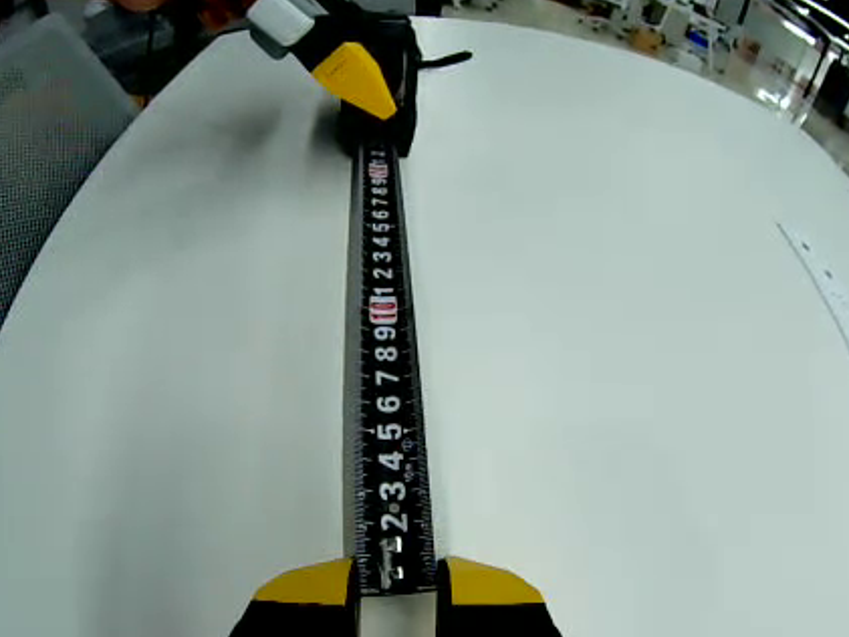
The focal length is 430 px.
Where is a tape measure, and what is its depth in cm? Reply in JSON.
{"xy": [392, 547], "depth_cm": 11.3}
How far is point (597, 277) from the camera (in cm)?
19.9
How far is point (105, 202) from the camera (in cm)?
22.7
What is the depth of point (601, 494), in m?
0.142
